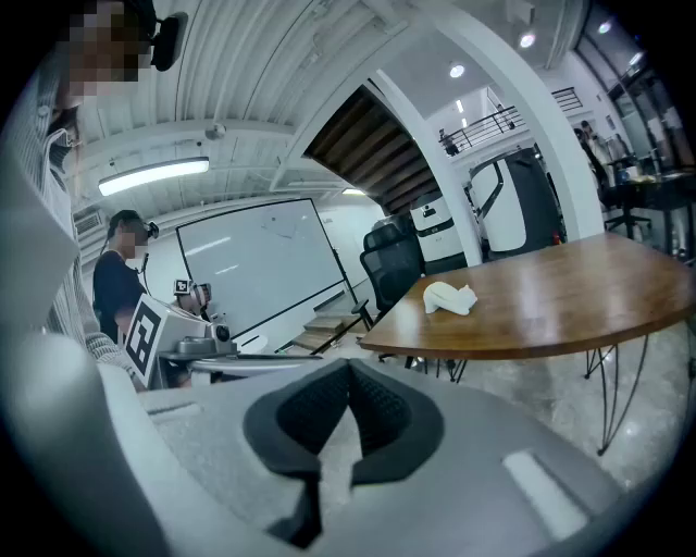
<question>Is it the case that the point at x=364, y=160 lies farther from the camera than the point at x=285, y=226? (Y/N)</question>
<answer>Y.</answer>
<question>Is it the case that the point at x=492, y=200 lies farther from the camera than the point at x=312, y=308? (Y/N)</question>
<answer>N.</answer>
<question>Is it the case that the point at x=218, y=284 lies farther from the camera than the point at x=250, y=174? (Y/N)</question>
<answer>N.</answer>
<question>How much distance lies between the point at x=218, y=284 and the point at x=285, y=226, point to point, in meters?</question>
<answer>0.69 m.</answer>
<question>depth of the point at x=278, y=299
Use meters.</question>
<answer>1.13 m.</answer>
